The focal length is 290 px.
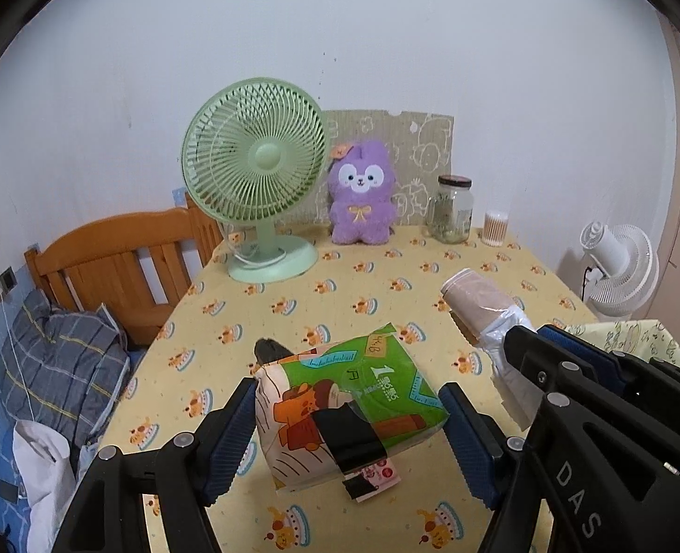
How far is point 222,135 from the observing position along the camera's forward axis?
0.32 m

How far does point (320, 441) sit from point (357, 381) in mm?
27

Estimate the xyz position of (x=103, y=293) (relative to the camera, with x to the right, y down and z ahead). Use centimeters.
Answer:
(-78.7, 2.9, 71.9)

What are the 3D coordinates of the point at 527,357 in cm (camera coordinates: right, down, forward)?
(7.3, 3.0, 9.1)

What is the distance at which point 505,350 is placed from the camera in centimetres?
11.6

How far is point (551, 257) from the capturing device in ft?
2.38

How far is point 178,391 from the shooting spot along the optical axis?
0.901 feet

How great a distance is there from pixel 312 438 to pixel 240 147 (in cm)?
35.3

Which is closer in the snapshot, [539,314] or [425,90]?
[539,314]

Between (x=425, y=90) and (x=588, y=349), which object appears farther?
(x=425, y=90)

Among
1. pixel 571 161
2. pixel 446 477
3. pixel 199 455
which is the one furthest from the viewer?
pixel 571 161

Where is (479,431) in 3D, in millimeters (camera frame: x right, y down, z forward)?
(42, 46, 70)

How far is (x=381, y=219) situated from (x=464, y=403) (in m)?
0.51

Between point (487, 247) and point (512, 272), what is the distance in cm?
11.5

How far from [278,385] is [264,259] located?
0.42 m

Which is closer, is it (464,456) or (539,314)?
(464,456)

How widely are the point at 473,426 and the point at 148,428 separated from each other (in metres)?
0.31

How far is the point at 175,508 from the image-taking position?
0.04m

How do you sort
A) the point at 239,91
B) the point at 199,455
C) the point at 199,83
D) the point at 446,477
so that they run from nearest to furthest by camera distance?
the point at 199,455 → the point at 446,477 → the point at 239,91 → the point at 199,83

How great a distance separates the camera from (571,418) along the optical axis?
44 mm

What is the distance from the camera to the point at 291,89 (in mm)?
332

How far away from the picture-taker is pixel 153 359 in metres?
0.32

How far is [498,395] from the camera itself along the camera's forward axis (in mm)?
250
